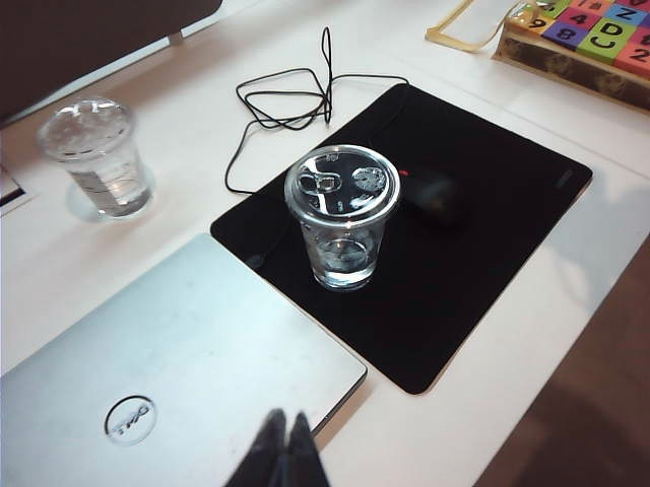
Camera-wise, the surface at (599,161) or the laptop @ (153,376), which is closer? The laptop @ (153,376).
